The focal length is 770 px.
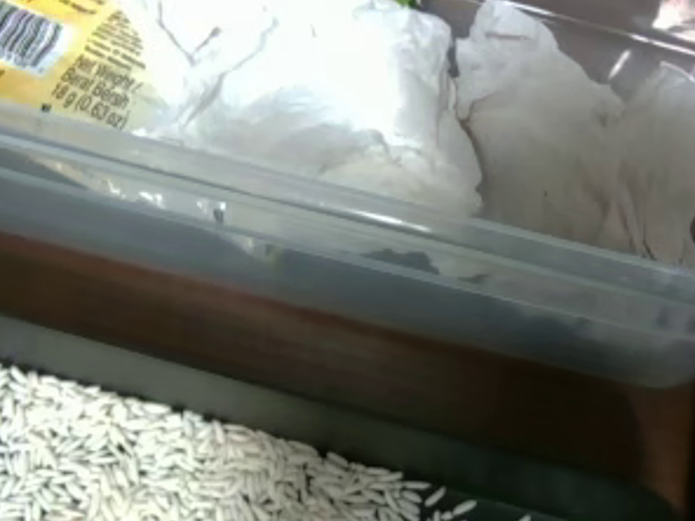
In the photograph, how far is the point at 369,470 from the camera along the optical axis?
0.20 m

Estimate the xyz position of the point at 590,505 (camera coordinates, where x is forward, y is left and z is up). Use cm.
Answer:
(18.1, -6.1, -6.2)

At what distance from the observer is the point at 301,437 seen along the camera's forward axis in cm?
20.0

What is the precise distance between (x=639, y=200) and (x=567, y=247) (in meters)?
0.07

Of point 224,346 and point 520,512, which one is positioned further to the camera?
point 224,346

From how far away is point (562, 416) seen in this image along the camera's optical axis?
0.20 metres

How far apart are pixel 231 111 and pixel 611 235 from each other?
10.3 centimetres

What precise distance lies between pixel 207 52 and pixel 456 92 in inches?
2.60

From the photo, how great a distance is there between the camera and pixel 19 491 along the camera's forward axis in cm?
20.6

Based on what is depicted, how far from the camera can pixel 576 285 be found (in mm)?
122

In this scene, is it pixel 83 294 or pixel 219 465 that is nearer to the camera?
pixel 219 465

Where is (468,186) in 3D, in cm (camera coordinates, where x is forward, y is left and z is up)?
(19.2, -3.1, 1.8)

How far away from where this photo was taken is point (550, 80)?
0.664ft

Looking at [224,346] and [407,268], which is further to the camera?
[224,346]

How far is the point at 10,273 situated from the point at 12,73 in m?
0.05

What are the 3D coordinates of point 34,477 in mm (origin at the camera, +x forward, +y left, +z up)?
(207, 79, -56)

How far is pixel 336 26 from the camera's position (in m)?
0.21

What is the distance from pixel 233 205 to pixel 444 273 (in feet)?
0.14

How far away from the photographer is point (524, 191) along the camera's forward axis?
0.20 metres

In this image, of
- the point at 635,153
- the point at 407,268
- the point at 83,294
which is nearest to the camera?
the point at 407,268

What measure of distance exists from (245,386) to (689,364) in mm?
110

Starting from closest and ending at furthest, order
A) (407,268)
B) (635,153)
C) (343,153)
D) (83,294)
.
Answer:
(407,268)
(635,153)
(343,153)
(83,294)

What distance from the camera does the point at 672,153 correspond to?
171 millimetres
